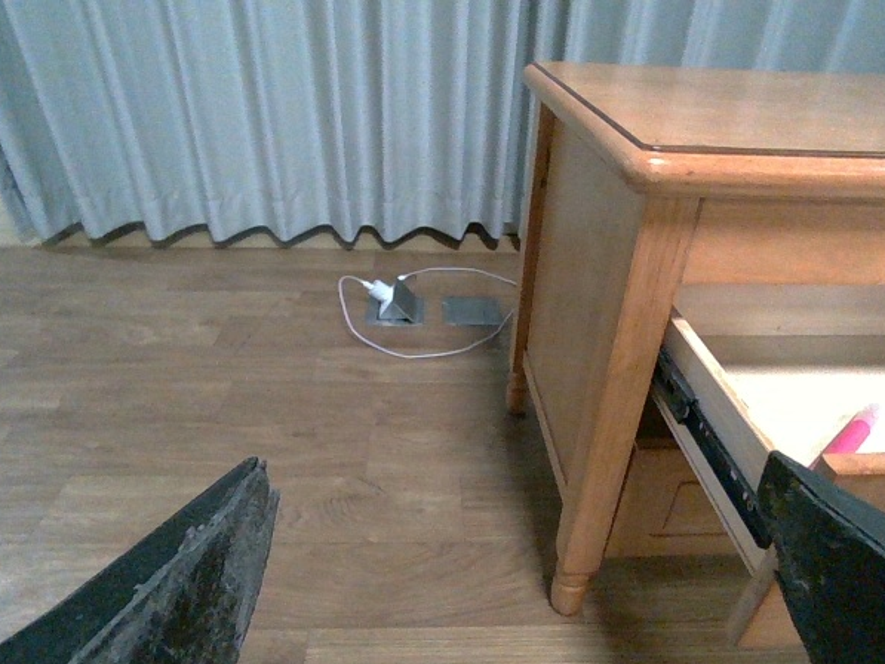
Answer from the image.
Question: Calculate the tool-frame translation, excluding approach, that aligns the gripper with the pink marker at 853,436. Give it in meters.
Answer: The gripper should go 0.291 m to the right and 0.200 m down.

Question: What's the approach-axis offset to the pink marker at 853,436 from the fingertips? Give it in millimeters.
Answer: 274 mm in the pointing direction.

